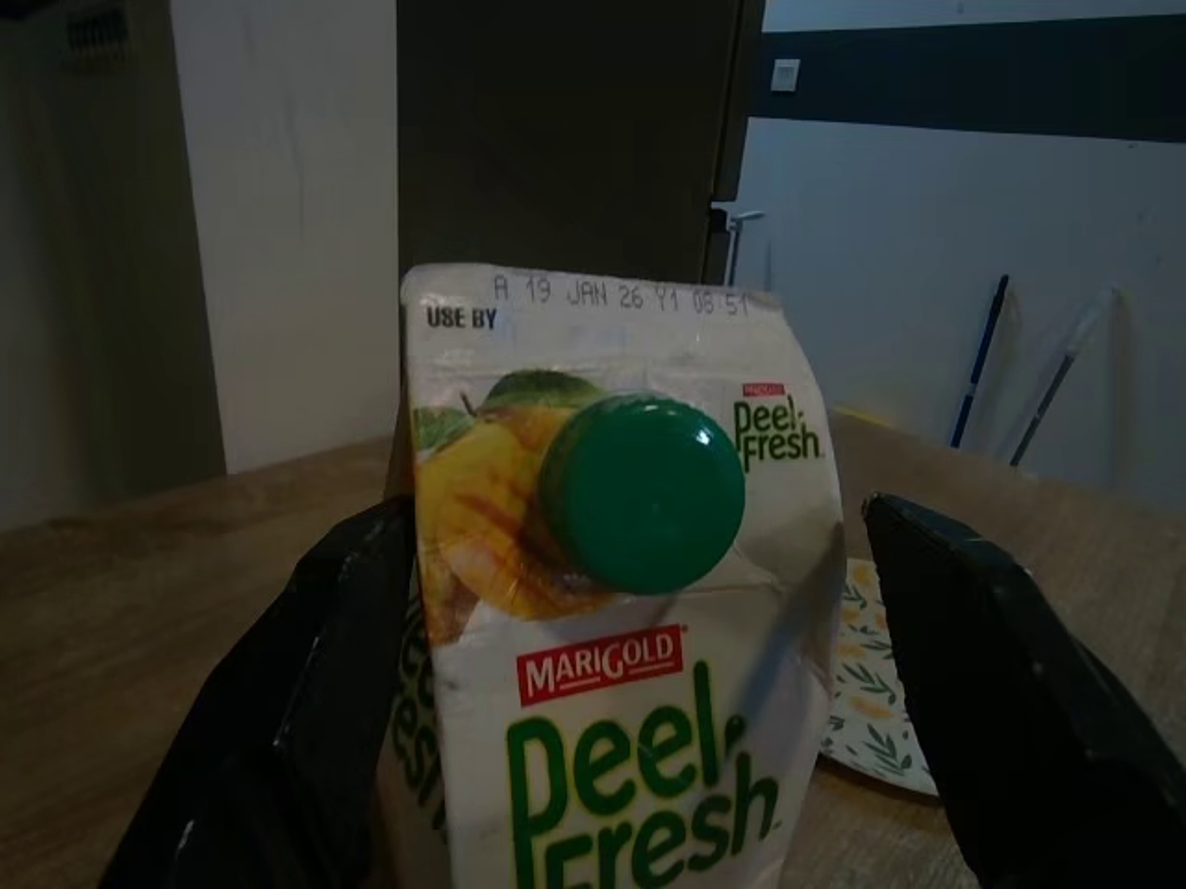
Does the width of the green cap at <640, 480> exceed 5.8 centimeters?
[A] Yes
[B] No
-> [B]
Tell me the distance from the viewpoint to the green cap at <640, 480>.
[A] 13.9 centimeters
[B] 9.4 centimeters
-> [B]
